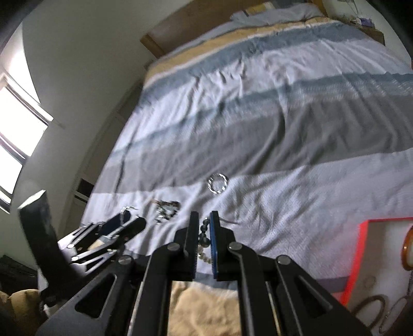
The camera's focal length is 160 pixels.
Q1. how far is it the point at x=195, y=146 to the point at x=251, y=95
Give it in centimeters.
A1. Roughly 21.9 cm.

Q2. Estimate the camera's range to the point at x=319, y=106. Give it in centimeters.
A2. Maybe 25.2 cm.

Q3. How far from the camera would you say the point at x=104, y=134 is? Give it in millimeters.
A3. The depth is 1340 mm.

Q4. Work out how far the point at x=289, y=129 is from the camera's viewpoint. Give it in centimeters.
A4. Its depth is about 27.8 cm.

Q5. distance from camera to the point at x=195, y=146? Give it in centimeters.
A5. About 41.1 cm.

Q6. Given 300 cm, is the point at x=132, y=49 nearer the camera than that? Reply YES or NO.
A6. YES

